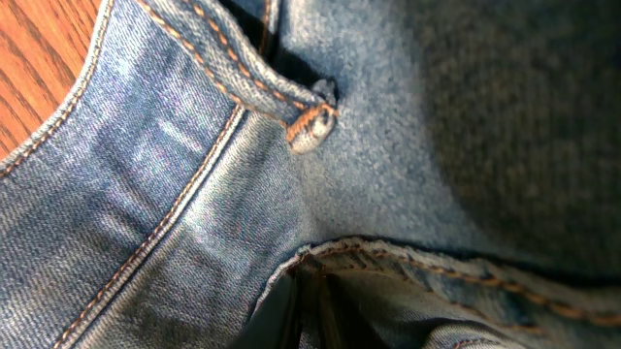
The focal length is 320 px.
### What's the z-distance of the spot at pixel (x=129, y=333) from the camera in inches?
4.1 inches.

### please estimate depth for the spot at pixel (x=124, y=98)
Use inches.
3.8 inches.

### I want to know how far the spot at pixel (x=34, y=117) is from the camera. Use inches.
4.2 inches.

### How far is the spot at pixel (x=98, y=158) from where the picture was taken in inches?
4.0 inches.

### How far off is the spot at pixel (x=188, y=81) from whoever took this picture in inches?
3.7 inches.

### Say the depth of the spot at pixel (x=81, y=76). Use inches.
3.8 inches.

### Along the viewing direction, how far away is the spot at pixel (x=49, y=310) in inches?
3.9 inches.

